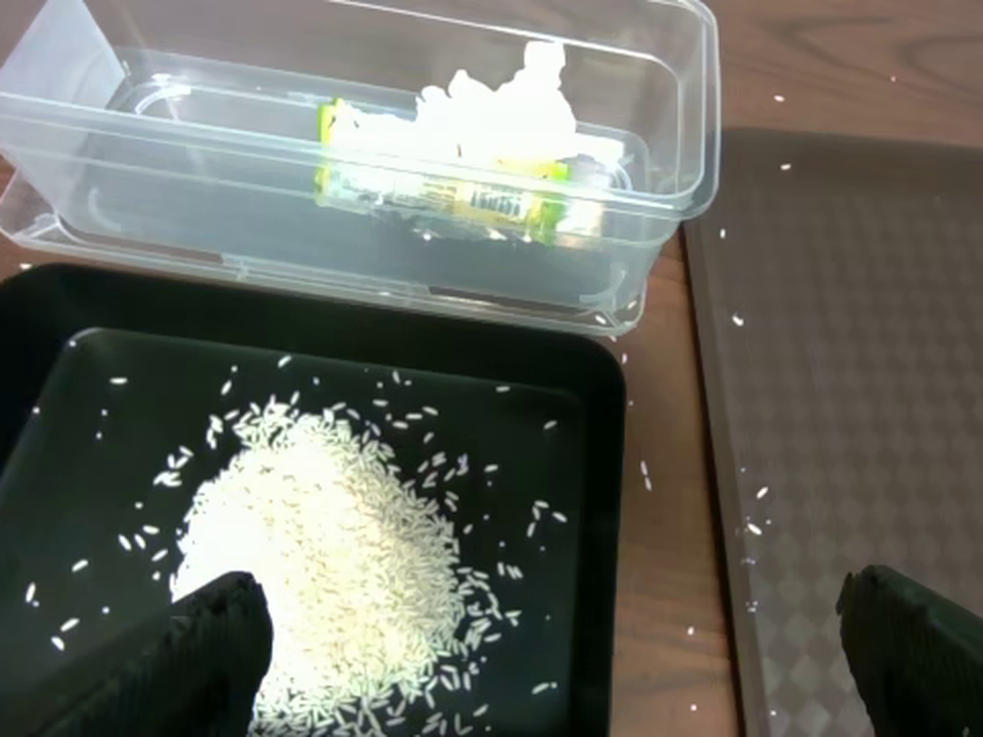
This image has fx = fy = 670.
Is the black tray at (21, 482) right of the gripper or left of it?
=> That's left.
